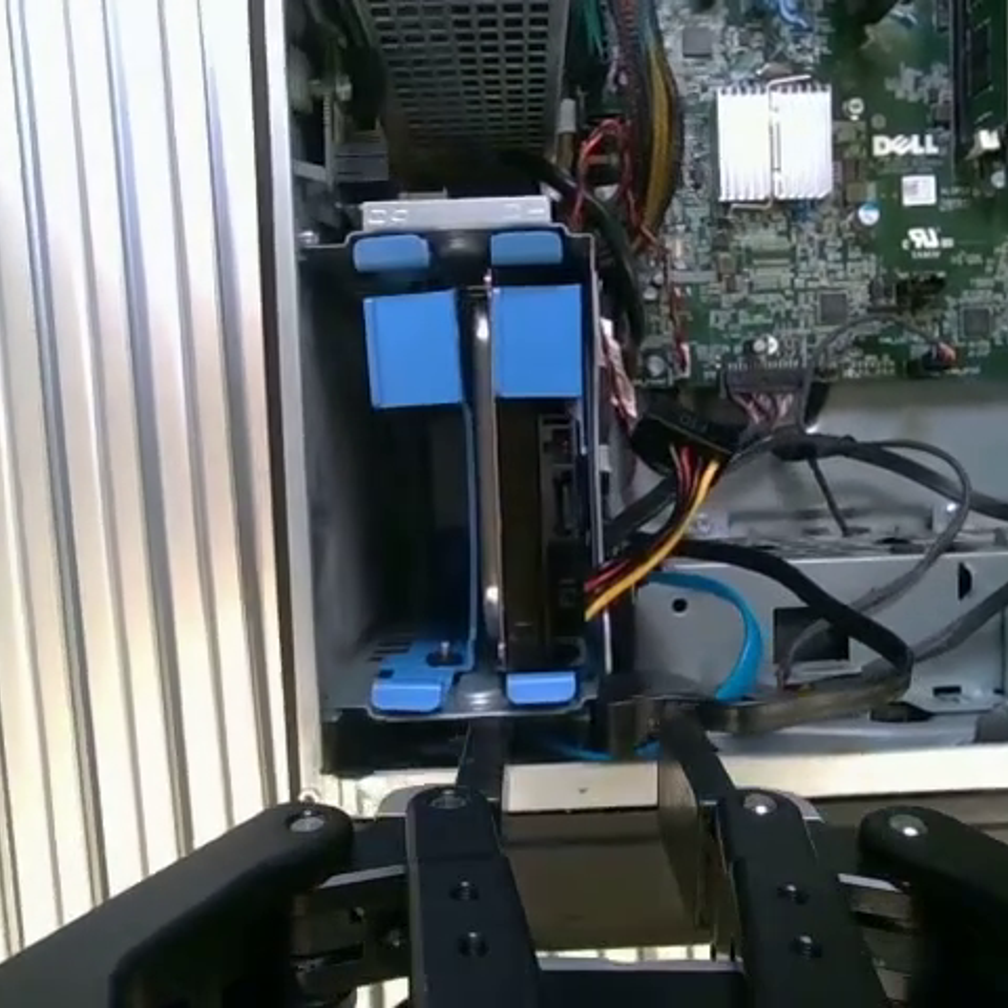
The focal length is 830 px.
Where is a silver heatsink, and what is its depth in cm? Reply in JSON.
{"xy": [773, 131], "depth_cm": 32.3}
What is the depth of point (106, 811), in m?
0.371
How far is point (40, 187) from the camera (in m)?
0.355
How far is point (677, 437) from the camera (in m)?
0.194
